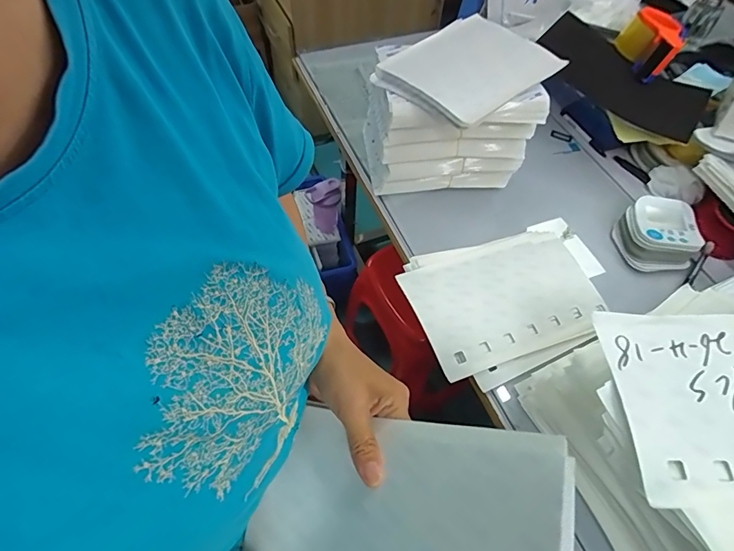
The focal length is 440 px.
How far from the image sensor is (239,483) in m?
0.273

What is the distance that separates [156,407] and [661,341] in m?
0.421

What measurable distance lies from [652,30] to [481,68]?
0.367 m

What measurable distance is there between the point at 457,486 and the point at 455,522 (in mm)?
21

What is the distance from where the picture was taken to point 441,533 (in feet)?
0.888

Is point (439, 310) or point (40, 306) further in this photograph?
point (439, 310)

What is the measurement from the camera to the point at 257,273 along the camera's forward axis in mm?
256

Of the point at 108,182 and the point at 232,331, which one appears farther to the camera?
the point at 232,331

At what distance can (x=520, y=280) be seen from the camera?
0.621 m

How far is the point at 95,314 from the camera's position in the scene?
0.195m

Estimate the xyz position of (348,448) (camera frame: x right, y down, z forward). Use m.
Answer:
(-0.014, 0.134, 0.342)

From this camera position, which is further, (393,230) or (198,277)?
(393,230)

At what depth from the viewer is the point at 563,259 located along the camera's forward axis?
2.124ft

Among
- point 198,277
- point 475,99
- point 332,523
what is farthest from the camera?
point 475,99

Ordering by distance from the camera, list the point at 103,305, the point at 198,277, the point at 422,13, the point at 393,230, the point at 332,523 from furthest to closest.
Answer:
the point at 422,13 → the point at 393,230 → the point at 332,523 → the point at 198,277 → the point at 103,305

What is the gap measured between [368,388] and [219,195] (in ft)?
0.603

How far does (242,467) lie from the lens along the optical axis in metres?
0.270

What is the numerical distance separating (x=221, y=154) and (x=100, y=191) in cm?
7.3

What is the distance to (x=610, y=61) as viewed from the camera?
791mm

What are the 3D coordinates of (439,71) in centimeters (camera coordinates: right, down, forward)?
(9.8, -27.7, 59.7)

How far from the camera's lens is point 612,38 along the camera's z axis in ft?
2.537

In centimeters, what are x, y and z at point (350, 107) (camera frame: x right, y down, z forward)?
(-3.3, -32.8, 85.8)

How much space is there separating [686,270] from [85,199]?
0.754 metres
